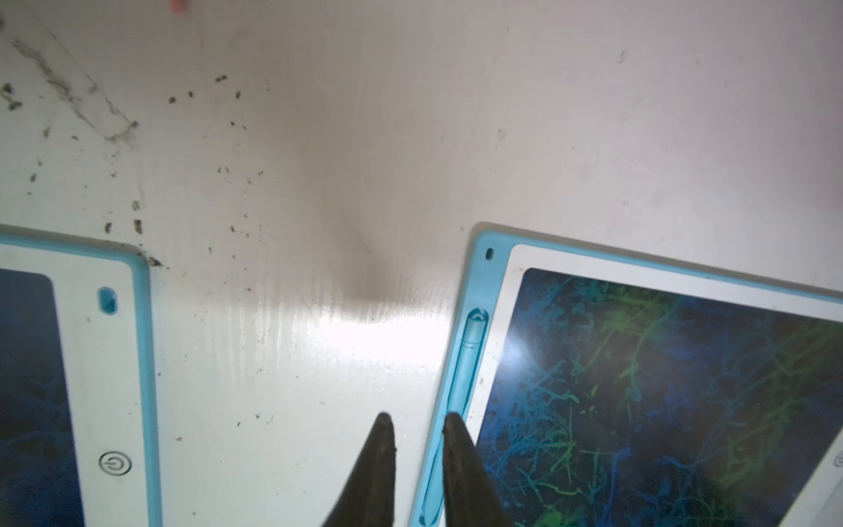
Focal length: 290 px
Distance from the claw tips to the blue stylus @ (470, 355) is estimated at 0.049 metres.
